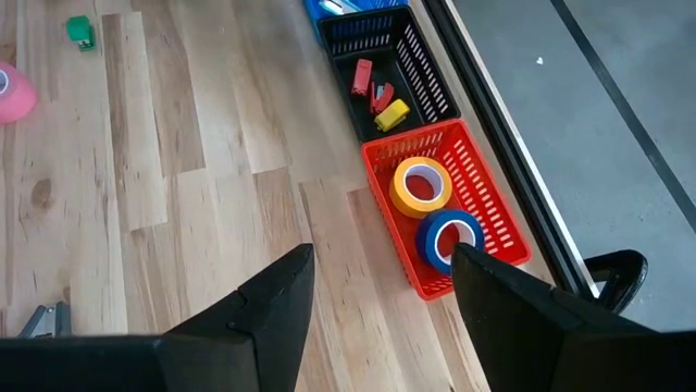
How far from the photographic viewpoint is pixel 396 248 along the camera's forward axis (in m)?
0.330

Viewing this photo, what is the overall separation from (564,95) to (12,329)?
188.5 centimetres

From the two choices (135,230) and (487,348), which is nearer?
(487,348)

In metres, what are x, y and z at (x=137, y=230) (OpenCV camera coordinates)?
(-0.210, 0.033, 0.340)

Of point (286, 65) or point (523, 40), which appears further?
point (523, 40)

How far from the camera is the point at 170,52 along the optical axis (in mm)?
416

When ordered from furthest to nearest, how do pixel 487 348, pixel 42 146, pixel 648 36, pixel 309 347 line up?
pixel 648 36 → pixel 42 146 → pixel 309 347 → pixel 487 348

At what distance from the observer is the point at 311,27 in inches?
17.88

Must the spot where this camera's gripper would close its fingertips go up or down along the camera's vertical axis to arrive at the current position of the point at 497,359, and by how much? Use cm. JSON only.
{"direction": "down", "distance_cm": 1.9}

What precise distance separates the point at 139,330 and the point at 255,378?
0.316 metres

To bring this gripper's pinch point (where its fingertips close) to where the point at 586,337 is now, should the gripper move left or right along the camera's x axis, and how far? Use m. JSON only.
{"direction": "right", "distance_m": 0.026}

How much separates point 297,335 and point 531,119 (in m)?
1.659

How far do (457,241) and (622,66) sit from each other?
193.4 centimetres

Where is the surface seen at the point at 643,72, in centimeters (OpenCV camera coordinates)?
(142.3, -60.4, 170.1)

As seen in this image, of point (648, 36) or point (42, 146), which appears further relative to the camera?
point (648, 36)

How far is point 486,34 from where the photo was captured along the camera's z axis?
1658 mm

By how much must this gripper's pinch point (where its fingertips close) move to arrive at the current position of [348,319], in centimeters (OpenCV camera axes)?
(-1.4, 9.9, 22.4)

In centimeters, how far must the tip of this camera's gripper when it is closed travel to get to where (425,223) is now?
23.7

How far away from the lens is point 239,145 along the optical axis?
384mm

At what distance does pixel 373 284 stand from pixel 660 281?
1.506 m

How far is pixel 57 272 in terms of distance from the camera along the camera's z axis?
1.043 feet

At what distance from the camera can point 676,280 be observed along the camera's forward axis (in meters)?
1.317

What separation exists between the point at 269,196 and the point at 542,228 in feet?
0.962

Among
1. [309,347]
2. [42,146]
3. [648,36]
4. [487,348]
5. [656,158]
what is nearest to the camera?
[487,348]

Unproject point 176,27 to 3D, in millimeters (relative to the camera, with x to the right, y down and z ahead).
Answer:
(-217, -207, 429)

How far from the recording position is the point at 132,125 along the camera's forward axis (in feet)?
1.237

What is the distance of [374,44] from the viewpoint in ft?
1.426
